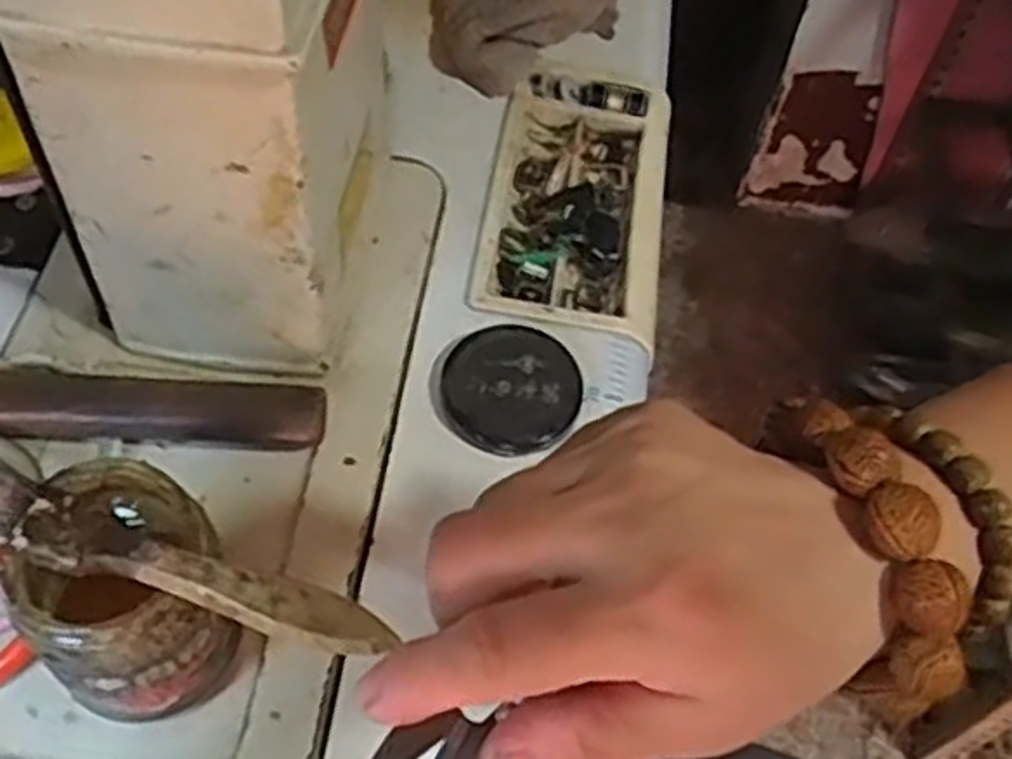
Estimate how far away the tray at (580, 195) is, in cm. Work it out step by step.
Opposite edges: (603, 79), (554, 326)
Actual span ≈ 13.9 cm
Span in pixels = √((603 − 554)² + (326 − 79)²) = 252 px
Focal length ≈ 1060 px
Distance from the camera = focal length × actual span / span in pixels = 1060 × 13.9 / 252 = 58.5 cm
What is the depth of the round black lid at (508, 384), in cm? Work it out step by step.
Opposite edges: (434, 391), (583, 391)
Actual span ≈ 6.9 cm
Span in pixels = 583 − 434 = 149 px
Distance from the camera = focal length × actual span / span in pixels = 1060 × 6.9 / 149 = 49.1 cm
